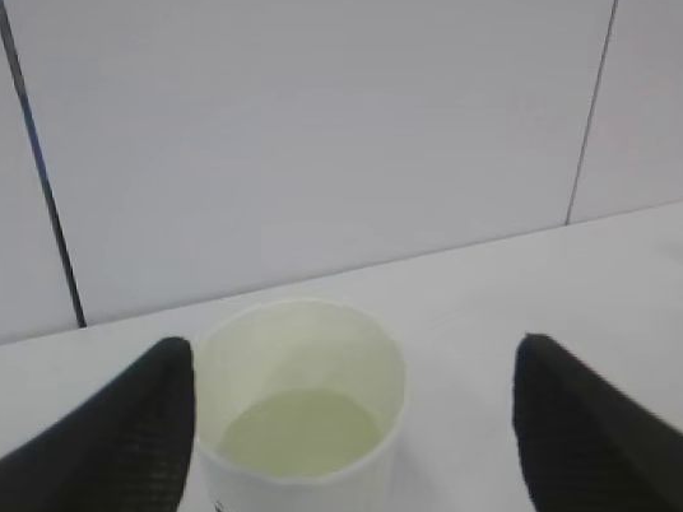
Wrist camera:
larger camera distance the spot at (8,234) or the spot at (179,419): the spot at (8,234)
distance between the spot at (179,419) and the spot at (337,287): 36.3 cm
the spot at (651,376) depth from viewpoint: 39.6 cm
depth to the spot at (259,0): 35.7 cm
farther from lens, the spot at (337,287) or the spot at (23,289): the spot at (337,287)
